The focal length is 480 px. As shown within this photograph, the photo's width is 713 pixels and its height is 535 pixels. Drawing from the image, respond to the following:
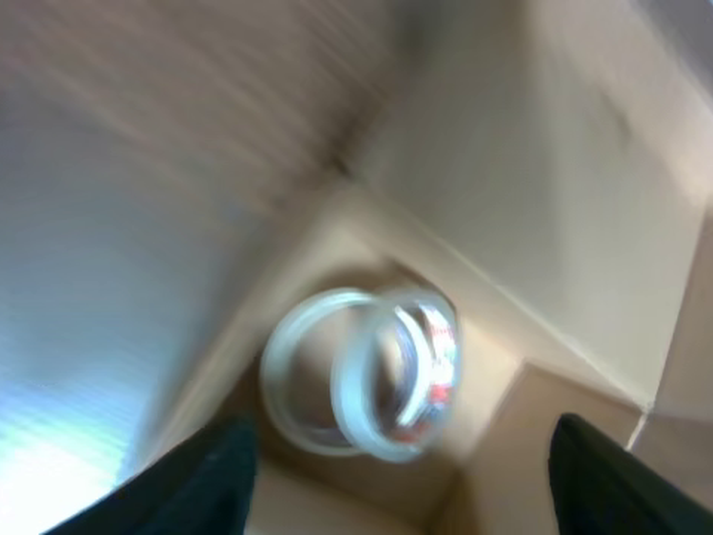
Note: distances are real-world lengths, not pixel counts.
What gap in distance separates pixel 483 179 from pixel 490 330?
0.323 feet

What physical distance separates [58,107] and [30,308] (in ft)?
0.319

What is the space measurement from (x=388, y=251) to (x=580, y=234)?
0.460 feet

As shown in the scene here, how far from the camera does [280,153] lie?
10.65 inches

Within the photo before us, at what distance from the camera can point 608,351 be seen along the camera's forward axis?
232mm

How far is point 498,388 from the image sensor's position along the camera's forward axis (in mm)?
319

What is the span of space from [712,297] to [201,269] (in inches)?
10.79

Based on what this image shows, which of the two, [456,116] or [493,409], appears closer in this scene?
[456,116]

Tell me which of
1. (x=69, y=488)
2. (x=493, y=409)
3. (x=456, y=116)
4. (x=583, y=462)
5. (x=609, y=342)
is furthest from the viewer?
(x=493, y=409)

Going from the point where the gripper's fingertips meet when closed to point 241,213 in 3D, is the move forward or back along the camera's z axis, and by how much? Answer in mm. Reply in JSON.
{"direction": "forward", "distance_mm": 173}

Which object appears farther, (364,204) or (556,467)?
(364,204)

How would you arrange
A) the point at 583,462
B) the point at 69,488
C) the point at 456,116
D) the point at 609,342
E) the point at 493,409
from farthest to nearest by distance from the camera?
the point at 493,409 → the point at 456,116 → the point at 69,488 → the point at 609,342 → the point at 583,462

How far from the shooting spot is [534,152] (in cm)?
31.3

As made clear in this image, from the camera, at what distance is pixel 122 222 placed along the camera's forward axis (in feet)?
0.831

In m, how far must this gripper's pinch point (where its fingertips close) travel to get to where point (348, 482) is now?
0.223

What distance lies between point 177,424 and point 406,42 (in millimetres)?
252

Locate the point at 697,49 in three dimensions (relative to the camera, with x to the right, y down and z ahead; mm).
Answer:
(261, -167, 344)

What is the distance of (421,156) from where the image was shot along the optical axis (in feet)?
0.960

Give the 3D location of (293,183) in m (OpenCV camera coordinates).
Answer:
(-0.034, -0.047, 0.274)

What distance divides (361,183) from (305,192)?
0.110 feet

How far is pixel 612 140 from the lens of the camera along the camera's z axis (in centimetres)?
32.8

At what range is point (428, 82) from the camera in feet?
0.950

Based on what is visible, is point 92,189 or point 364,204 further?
point 364,204

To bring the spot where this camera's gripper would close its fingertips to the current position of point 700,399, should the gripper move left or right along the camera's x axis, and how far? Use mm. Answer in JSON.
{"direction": "right", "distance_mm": 158}

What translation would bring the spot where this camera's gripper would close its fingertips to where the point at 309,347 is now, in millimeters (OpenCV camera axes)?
(-34, 12, 188)

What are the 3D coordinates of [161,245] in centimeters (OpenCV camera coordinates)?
(-10.0, -1.1, 25.8)

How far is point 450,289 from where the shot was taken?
30.3 cm
